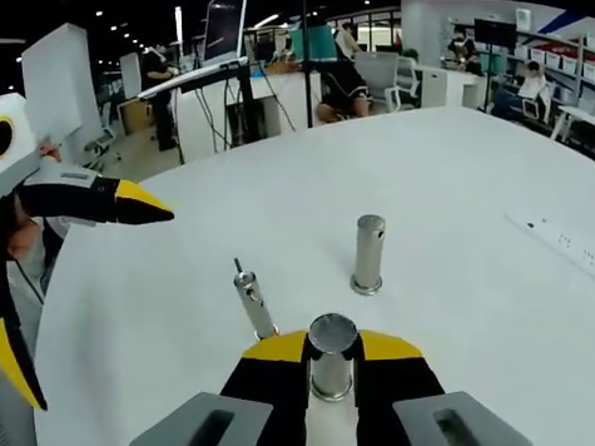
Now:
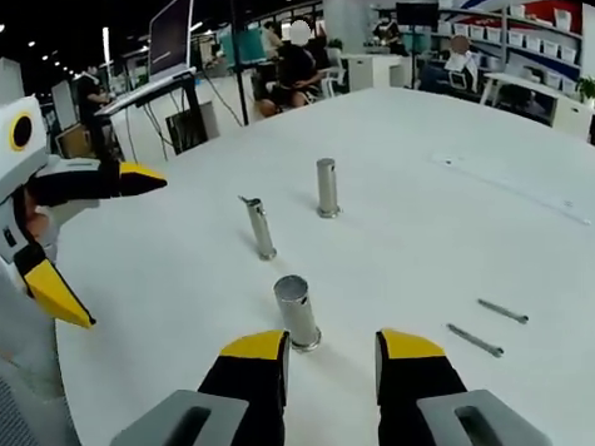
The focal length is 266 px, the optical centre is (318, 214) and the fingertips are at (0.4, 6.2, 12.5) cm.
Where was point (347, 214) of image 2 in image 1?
[390, 286]
